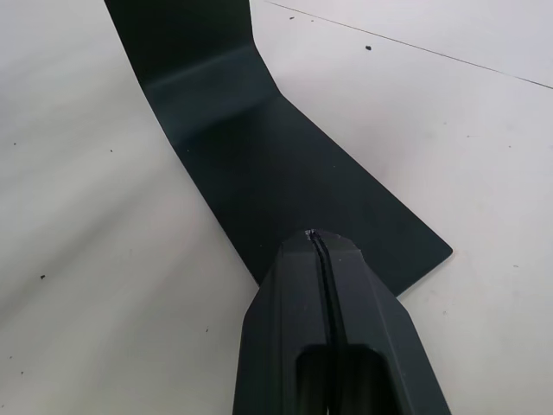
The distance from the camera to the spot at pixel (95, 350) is 98 mm.
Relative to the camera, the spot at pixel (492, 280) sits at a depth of 102 mm.
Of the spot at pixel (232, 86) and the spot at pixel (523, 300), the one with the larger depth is the spot at pixel (232, 86).
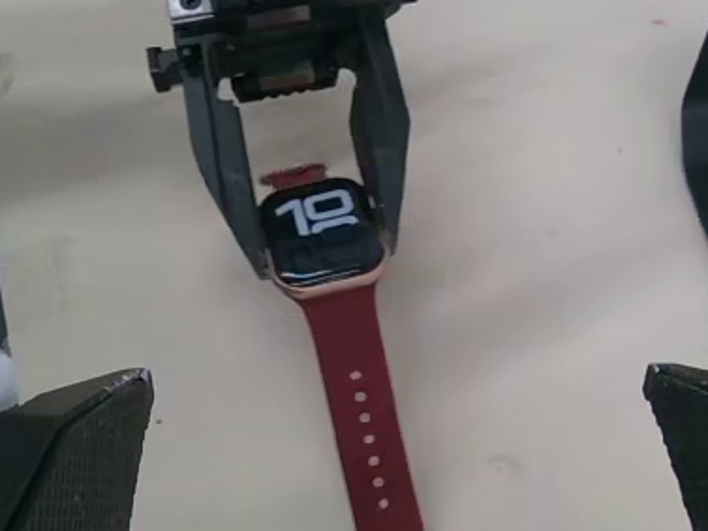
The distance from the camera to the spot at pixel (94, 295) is 299 mm.
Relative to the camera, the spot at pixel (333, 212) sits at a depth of 222 mm.
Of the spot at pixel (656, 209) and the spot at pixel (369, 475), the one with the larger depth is the spot at pixel (656, 209).
